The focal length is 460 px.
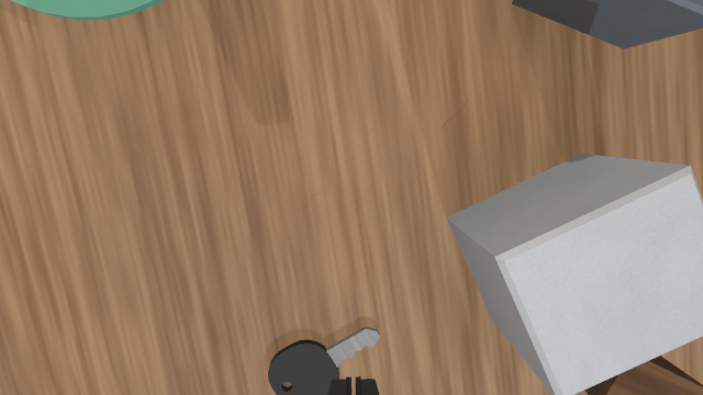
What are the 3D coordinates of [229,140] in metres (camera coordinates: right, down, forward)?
(-0.043, -0.020, 0.160)

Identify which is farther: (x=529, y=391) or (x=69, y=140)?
(x=529, y=391)

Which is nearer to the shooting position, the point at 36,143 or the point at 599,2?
the point at 599,2

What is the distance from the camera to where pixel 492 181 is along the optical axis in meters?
0.166

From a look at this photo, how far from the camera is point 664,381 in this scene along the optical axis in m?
0.151

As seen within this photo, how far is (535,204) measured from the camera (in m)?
0.138

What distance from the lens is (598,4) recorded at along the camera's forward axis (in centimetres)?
13.4

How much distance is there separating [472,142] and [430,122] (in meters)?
0.017

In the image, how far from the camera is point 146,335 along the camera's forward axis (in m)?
0.170

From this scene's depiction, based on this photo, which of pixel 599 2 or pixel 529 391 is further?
pixel 529 391

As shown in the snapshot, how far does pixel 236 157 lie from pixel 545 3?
0.374ft

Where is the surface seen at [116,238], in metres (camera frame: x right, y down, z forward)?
(-0.084, 0.015, 0.164)

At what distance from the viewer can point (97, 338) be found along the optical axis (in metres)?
0.170

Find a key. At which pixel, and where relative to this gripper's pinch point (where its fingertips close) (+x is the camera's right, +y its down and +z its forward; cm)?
(314, 363), offset (-1.4, 0.9, 4.6)

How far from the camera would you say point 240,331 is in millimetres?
171

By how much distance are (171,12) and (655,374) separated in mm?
200

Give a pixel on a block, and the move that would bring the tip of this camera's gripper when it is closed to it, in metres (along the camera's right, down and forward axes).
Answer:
(590, 266), offset (0.060, -0.036, -0.010)

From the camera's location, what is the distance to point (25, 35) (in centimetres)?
15.3
